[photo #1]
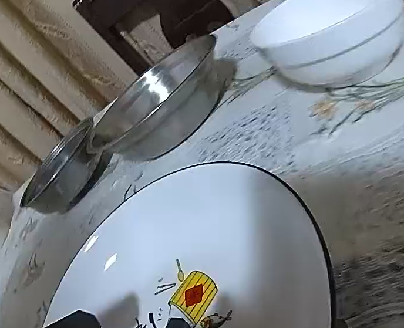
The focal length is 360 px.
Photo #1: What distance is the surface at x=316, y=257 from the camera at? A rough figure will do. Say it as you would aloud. eleven centimetres
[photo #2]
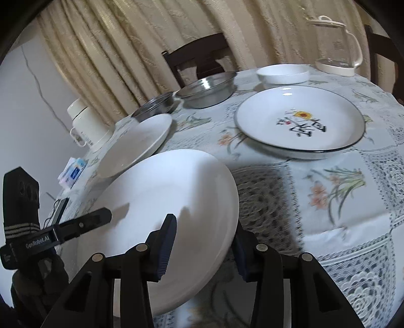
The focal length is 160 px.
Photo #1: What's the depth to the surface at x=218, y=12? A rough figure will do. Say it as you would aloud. seventy-three centimetres
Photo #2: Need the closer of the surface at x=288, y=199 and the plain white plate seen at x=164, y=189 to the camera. the surface at x=288, y=199
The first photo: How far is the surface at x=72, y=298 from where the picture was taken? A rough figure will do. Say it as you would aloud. nineteen centimetres
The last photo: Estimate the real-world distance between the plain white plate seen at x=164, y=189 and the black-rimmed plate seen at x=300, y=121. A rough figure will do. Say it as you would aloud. twenty-one centimetres
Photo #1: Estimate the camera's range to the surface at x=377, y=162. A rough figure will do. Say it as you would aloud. seventeen centimetres
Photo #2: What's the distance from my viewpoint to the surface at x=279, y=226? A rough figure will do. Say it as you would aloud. eleven centimetres
